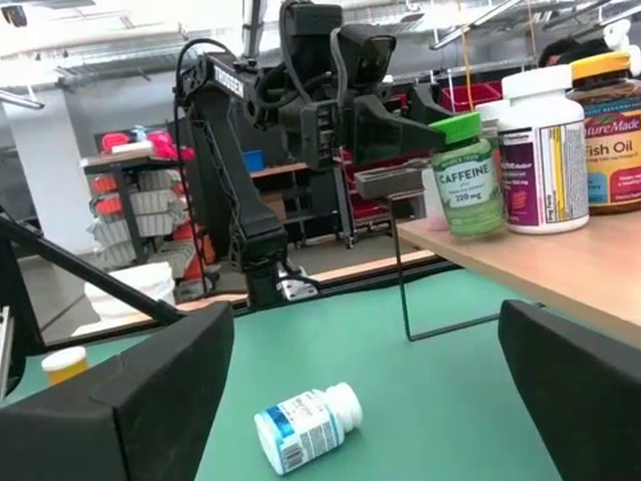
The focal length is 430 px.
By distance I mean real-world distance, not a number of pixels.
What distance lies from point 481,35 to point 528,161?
214.68 inches

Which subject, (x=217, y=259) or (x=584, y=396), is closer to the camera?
(x=584, y=396)

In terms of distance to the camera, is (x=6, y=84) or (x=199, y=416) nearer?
(x=199, y=416)

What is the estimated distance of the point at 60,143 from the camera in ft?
15.575

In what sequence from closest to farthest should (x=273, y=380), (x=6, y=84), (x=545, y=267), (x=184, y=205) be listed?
(x=545, y=267)
(x=273, y=380)
(x=184, y=205)
(x=6, y=84)

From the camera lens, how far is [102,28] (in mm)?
4393

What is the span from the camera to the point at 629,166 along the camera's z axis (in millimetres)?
359

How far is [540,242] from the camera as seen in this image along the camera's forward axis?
33.9cm

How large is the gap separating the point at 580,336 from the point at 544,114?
302 mm

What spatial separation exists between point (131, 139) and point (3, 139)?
2.954m

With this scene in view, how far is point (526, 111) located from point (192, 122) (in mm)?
523

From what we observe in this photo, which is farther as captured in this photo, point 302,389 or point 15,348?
point 15,348

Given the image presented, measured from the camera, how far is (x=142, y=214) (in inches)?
104.15

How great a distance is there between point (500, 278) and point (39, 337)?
2.165 feet

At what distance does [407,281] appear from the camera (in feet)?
2.374

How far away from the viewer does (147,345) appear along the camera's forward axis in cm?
7.8

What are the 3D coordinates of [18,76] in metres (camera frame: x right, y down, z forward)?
(-3.177, -1.717, 4.521)

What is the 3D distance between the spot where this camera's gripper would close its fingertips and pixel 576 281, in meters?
0.200

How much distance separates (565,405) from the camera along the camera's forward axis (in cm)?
8.1

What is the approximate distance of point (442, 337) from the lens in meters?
0.522

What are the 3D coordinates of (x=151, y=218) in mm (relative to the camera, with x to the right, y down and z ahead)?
(-1043, -136, 2669)

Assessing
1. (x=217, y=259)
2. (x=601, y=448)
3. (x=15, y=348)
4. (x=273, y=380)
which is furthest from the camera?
(x=217, y=259)

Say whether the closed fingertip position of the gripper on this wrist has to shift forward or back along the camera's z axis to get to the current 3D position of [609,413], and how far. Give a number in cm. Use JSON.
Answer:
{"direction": "back", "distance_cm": 3.9}

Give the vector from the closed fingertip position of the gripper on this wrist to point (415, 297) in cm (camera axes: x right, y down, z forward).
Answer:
(13.4, 6.7, 54.8)

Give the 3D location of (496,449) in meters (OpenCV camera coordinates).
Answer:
(0.137, 0.163, 0.333)

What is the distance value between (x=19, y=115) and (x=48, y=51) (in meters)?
0.757

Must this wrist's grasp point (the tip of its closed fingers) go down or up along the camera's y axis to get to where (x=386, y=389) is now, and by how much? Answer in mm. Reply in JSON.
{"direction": "down", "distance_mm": 132}
